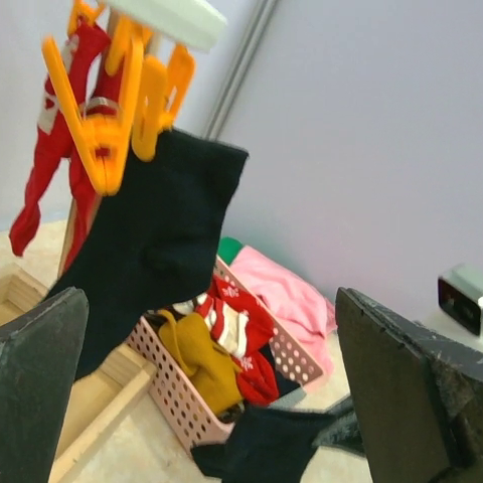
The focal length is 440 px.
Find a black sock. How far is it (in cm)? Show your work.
Pixel: (141, 267)
Edge pixels: (92, 225), (204, 289)
Size in the image = sqrt((204 - 92)^2 + (289 - 225)^2) = 129 px
Physical size: about 8.2 cm
Depth = focal length * physical size / size in the image = 440 * 8.2 / 129 = 28.0 cm
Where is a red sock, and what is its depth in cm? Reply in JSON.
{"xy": [49, 131], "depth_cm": 36.6}
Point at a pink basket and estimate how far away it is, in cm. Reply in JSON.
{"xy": [197, 427], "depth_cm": 47.9}
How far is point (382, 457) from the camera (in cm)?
10.8
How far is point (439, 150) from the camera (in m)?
0.74
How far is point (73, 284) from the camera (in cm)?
27.0
